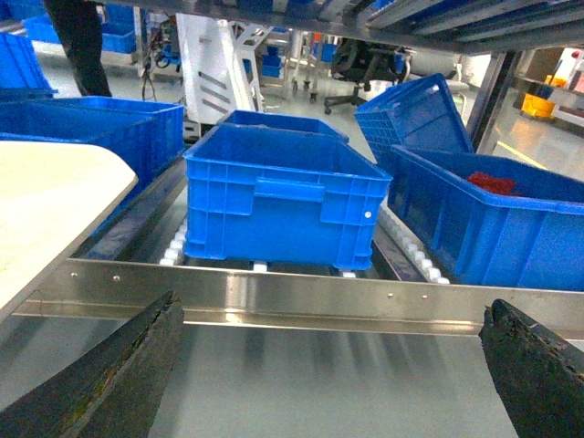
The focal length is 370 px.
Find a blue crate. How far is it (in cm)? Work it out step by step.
Position in the image: (276, 195)
Edge pixels: (189, 189), (379, 203)
Apparent span = √((379 − 189)² + (203 − 189)²) = 191 px
Physical span ≈ 29.2 cm
Distance = focal length × physical span ÷ apparent span = 370 × 29.2 ÷ 191 = 56.6 cm
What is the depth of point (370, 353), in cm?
89.7
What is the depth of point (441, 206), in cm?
71.4
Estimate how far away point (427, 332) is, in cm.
58.6
